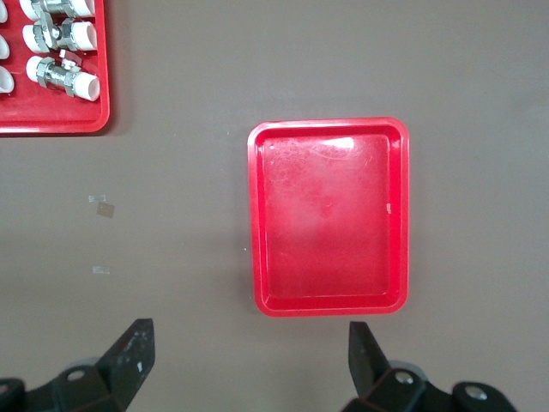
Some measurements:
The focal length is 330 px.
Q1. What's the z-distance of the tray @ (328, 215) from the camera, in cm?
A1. 58.4 centimeters

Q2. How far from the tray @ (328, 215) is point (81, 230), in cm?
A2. 44.4 centimeters

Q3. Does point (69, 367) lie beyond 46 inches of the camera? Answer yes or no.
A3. No

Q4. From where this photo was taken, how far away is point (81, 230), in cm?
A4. 59.7 centimeters

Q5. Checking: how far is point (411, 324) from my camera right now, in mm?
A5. 603 millimeters

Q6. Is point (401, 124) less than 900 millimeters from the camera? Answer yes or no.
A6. Yes

